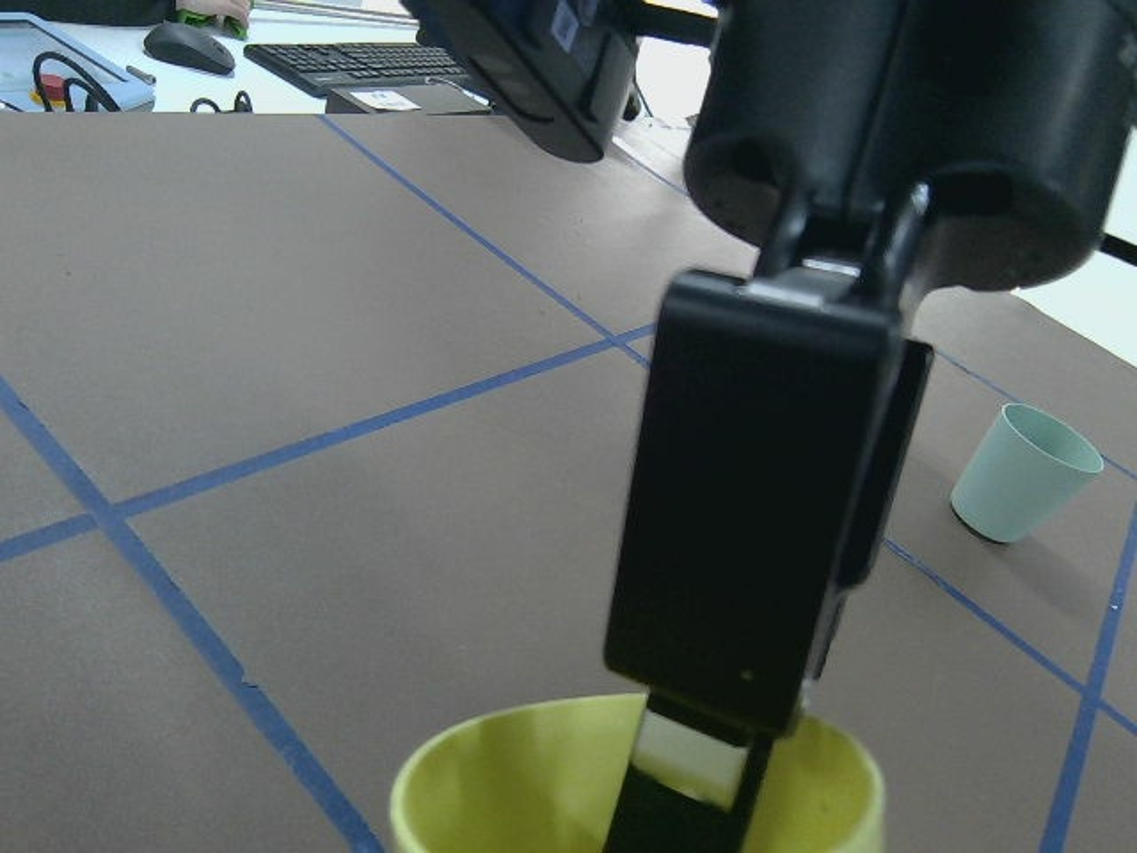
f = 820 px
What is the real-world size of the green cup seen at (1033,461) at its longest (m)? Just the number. 0.100
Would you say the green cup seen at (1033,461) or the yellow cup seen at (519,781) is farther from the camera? green cup
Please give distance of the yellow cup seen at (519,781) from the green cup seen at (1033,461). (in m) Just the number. 0.530
